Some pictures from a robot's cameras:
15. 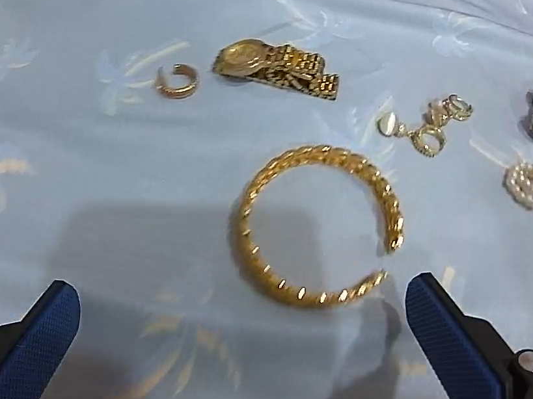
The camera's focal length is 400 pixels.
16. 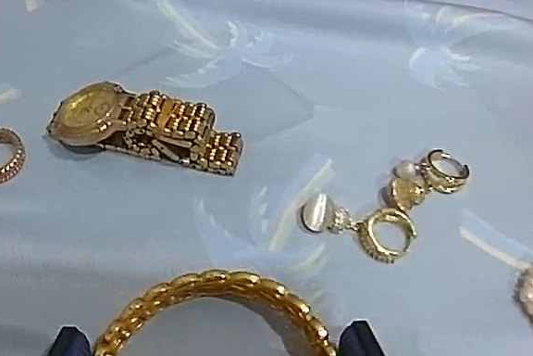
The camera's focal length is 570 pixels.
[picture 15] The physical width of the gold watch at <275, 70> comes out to two centimetres.
